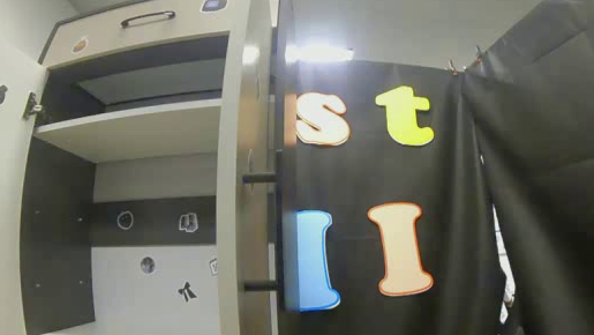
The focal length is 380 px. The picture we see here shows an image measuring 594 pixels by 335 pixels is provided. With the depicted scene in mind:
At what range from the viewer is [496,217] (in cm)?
99.7

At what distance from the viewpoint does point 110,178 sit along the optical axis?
782 millimetres

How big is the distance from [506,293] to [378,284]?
414 millimetres

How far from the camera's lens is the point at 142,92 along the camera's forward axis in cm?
79.9

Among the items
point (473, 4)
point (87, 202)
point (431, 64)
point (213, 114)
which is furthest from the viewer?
point (473, 4)

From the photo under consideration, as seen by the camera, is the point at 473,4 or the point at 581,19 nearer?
the point at 581,19

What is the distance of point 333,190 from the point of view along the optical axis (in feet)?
3.367

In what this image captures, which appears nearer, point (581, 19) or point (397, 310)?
point (581, 19)

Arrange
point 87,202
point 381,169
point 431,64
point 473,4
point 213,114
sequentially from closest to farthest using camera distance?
point 213,114 → point 87,202 → point 381,169 → point 431,64 → point 473,4

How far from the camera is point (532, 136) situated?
2.697 ft

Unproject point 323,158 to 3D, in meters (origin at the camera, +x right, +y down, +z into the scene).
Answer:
(0.076, -0.029, 1.064)

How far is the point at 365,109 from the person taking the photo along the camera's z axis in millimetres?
1157

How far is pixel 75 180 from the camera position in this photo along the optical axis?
2.332 feet

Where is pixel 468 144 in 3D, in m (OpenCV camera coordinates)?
(0.550, -0.103, 1.108)

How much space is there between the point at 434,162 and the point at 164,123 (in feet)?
2.673

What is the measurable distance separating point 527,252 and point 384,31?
1457mm

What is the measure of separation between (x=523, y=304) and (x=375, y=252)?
0.463 metres

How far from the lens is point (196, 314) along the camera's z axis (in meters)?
0.689

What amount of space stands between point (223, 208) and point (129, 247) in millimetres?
574

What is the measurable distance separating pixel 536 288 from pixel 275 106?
79.9 cm

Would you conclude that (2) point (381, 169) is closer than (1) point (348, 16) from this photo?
Yes

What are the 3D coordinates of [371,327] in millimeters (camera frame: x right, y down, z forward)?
(201, 485, 893)

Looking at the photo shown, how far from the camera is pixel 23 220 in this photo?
1.766ft
